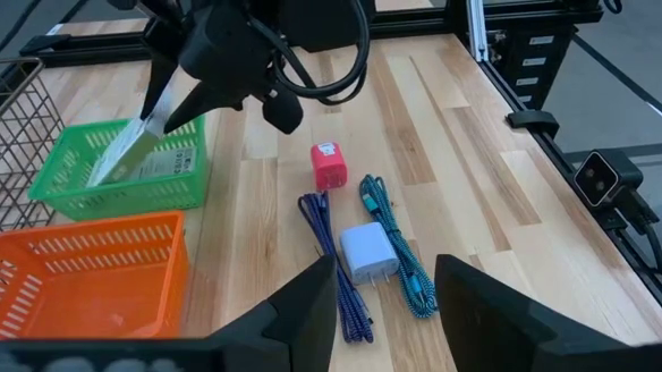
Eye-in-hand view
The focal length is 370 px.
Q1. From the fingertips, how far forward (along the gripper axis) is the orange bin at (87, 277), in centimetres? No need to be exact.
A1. 19

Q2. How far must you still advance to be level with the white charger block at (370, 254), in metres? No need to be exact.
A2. 0.19

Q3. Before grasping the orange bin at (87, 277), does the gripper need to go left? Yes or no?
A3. yes

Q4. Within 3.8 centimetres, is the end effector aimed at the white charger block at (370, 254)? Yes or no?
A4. no

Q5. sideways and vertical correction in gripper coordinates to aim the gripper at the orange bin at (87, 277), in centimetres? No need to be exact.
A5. 26 left, 12 down

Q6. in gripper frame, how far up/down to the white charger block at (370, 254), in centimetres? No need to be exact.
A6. 9 down

